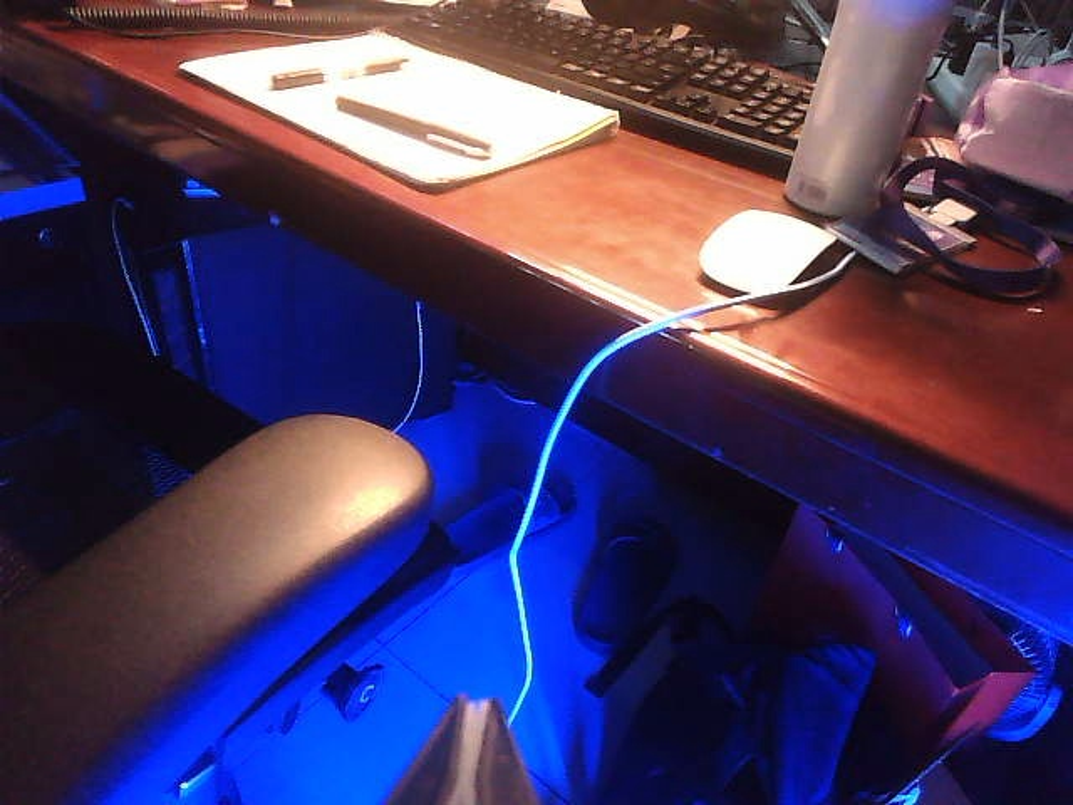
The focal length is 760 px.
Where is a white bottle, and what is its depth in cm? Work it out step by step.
Location: (884, 41)
Opposite edges: (816, 86), (911, 114)
Size in pixels = √((911 − 816)² + (114 − 86)²) = 99 px
Real size ≈ 6.3 cm
Distance = focal length × real size / size in pixels = 760 × 6.3 / 99 = 48.4 cm
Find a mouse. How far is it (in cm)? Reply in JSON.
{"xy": [758, 250], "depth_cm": 45.8}
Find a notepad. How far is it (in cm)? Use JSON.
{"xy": [527, 121], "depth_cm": 59.6}
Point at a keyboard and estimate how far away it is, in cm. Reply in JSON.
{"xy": [691, 93], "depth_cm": 65.8}
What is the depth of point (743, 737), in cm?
71.8
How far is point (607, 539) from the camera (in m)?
1.334
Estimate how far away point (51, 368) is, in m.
0.742
